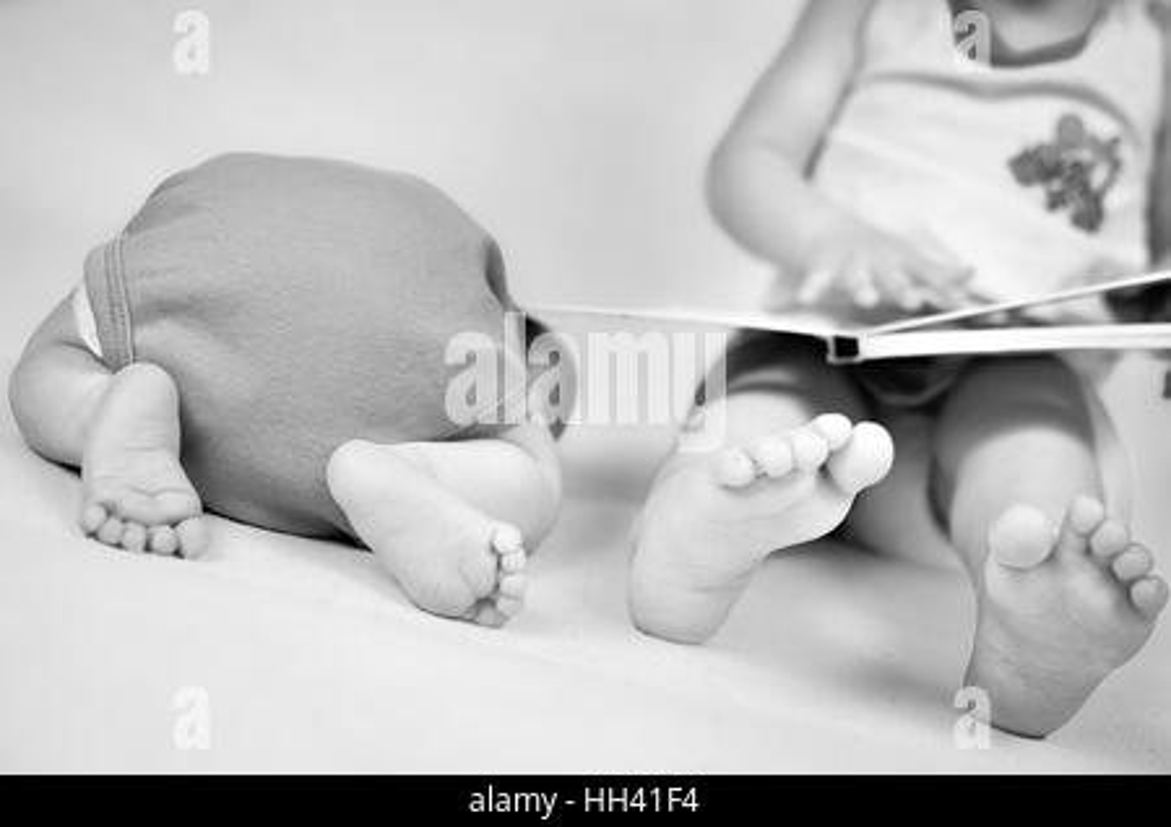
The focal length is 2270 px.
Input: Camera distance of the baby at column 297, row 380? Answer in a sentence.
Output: It's 1.090 m away.
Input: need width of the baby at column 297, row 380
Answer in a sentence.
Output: I'd say 0.250 m.
